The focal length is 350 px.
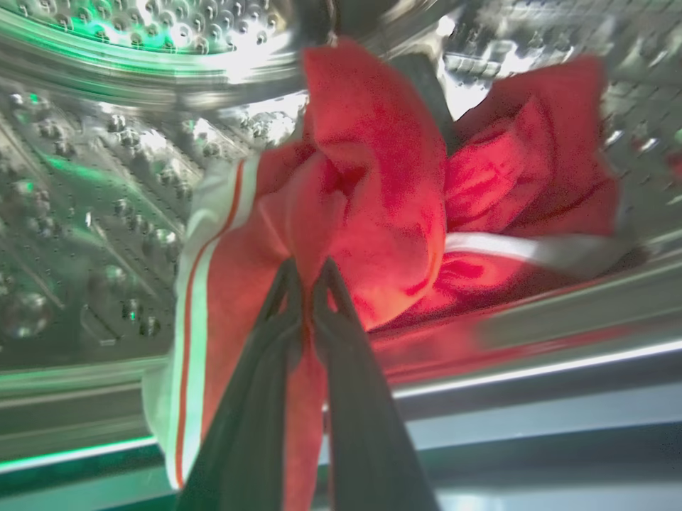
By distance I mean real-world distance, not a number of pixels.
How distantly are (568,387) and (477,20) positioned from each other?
29.7cm

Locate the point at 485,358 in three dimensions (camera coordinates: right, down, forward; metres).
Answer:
(0.052, 0.038, 0.131)

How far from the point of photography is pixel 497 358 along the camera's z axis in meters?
0.130

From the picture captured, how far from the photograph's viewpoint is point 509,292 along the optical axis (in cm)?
15.9

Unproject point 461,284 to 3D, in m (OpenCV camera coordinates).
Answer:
(0.054, 0.013, 0.164)

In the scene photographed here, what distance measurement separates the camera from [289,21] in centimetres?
30.1

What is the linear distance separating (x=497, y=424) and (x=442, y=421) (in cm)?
1.8

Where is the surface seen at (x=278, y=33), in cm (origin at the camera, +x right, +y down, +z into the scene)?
(-5.7, -20.2, 30.6)

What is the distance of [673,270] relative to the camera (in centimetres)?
11.9

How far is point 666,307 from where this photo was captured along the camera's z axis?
113 mm

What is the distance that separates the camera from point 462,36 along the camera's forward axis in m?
0.296

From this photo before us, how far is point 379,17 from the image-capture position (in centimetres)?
30.8

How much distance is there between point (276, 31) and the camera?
30.5 centimetres

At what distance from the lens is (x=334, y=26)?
0.313 meters
